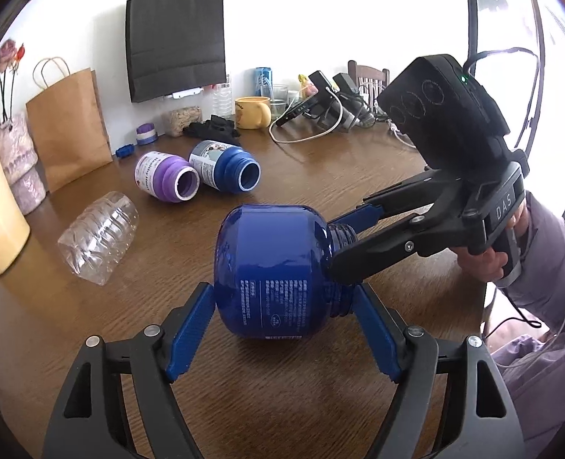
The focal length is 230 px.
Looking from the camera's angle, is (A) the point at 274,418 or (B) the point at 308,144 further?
(B) the point at 308,144

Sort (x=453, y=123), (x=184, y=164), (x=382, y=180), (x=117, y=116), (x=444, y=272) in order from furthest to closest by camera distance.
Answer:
(x=117, y=116) > (x=382, y=180) > (x=184, y=164) > (x=444, y=272) > (x=453, y=123)

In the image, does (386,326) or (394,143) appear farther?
(394,143)

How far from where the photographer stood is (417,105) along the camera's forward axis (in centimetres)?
11.9

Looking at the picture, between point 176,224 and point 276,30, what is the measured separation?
2.551 feet

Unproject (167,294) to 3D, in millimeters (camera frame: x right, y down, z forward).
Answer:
(-102, 58, 177)

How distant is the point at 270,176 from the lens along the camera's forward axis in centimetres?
33.6

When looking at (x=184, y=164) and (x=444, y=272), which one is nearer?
(x=444, y=272)

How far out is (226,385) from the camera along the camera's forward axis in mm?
124

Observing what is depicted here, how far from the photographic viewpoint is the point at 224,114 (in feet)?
2.017

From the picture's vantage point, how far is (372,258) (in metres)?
0.100

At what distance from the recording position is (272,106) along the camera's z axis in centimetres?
58.6

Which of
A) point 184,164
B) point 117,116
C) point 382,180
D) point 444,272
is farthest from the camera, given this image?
point 117,116

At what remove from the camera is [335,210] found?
27.5 cm

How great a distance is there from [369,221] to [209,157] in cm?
20.4

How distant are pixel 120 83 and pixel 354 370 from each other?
718 millimetres

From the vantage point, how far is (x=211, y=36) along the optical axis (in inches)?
15.55

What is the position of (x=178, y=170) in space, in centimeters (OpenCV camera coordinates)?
(-12.3, -7.0, 24.3)

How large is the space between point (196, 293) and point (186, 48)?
1.875 ft

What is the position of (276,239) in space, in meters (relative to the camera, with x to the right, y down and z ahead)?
(-0.003, 0.005, 0.109)

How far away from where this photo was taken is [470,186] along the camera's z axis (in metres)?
0.098

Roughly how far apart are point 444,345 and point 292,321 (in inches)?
2.97

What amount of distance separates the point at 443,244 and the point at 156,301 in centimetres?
21.0
